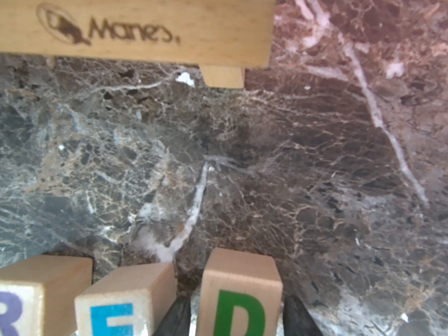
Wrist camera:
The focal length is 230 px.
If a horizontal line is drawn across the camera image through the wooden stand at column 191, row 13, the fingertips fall below it.
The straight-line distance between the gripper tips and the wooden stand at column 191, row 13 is 3.8 in.
